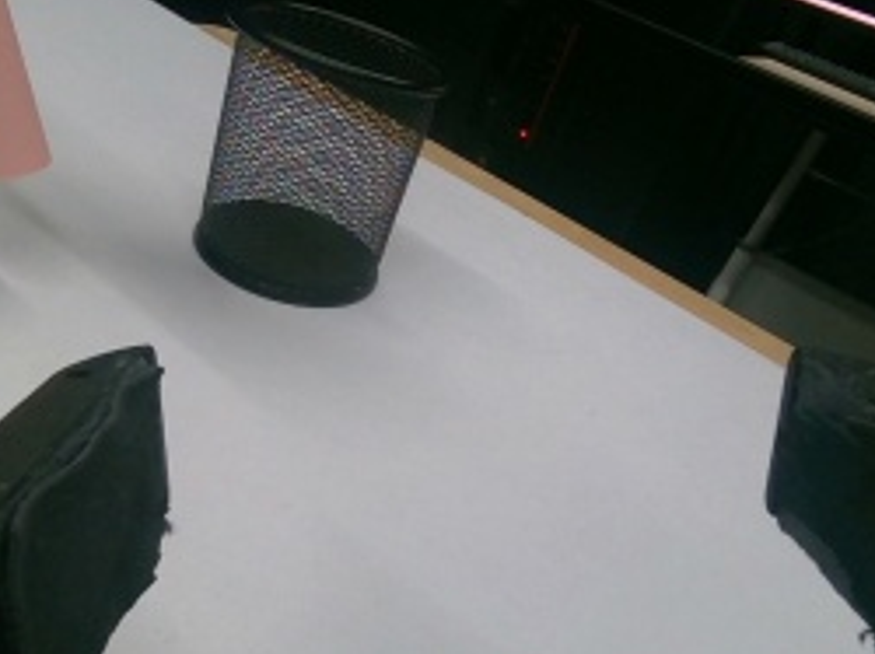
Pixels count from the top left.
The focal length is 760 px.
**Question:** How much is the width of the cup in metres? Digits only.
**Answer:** 0.076

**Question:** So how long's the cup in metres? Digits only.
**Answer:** 0.124

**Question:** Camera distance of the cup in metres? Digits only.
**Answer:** 0.267

